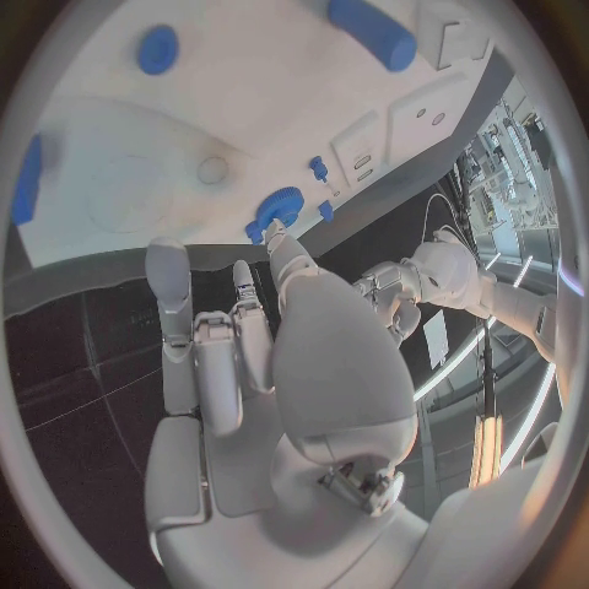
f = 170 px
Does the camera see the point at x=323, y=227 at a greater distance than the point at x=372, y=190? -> yes
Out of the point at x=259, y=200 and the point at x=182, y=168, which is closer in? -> the point at x=182, y=168
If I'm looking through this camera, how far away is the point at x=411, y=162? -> 220 millimetres
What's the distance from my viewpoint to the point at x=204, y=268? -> 241 millimetres
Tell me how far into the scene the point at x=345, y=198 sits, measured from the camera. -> 274 millimetres
